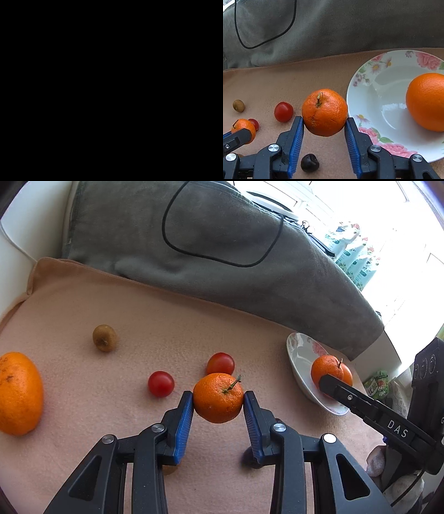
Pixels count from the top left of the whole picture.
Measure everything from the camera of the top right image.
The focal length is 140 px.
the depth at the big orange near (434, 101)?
115 mm
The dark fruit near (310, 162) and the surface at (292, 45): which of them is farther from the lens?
the surface at (292, 45)
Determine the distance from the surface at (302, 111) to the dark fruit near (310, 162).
77 mm
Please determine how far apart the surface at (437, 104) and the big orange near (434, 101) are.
5 mm
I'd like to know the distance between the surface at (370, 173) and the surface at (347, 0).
214 mm
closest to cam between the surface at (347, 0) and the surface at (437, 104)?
the surface at (437, 104)
